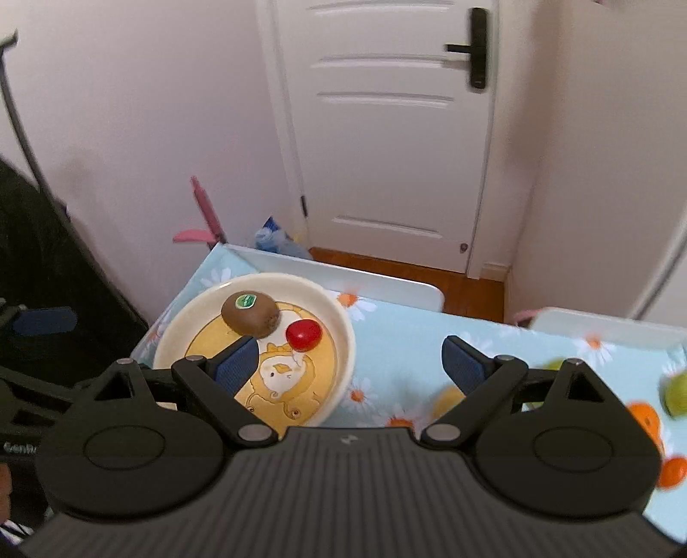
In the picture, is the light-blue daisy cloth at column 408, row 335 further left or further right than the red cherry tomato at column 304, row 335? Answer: right
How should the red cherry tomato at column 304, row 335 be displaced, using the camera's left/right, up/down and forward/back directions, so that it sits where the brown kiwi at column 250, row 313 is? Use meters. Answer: left: 0.054, up: 0.018 and forward: 0.007
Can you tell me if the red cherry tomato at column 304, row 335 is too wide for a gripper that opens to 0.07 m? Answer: No.
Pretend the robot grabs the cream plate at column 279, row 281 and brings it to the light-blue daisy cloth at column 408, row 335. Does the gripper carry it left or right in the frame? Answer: right
